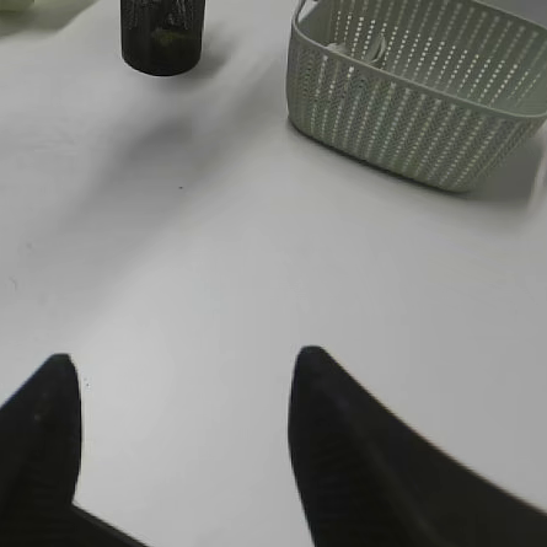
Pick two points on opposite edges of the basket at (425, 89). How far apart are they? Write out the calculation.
Physical span ≈ 18.7 cm
Edges: (292, 37), (541, 124)
Span in the image = √((541 - 292)² + (124 - 37)²) = 264 px
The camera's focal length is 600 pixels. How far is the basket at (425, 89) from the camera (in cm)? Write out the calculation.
Distance = focal length × physical span / span in the image = 600 × 18.7 / 264 = 42.5 cm
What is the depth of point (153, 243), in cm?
43.8
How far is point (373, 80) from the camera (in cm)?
44.1
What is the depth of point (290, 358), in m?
0.387
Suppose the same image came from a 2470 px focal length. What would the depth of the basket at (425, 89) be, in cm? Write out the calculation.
Distance = focal length × physical span / span in the image = 2470 × 18.7 / 264 = 175.0 cm
